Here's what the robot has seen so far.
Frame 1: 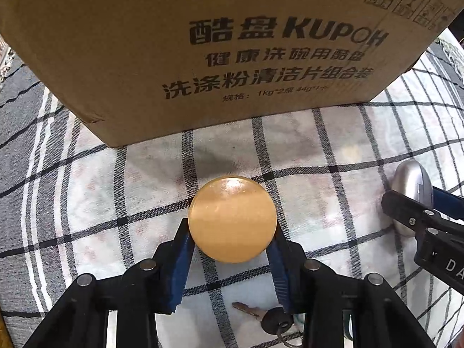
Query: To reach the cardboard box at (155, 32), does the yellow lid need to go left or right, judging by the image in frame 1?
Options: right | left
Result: left
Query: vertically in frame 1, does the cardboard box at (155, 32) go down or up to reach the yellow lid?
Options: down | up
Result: down
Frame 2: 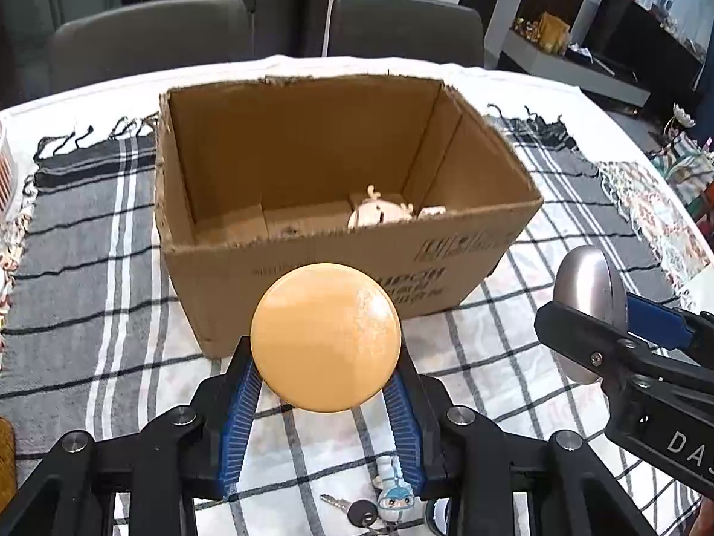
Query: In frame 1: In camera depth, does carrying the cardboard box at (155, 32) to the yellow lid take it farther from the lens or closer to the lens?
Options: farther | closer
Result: farther
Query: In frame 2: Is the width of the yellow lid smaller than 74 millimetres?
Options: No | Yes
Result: Yes
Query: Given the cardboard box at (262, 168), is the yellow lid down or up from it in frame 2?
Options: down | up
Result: down
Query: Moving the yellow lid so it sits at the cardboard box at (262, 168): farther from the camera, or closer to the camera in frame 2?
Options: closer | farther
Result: farther
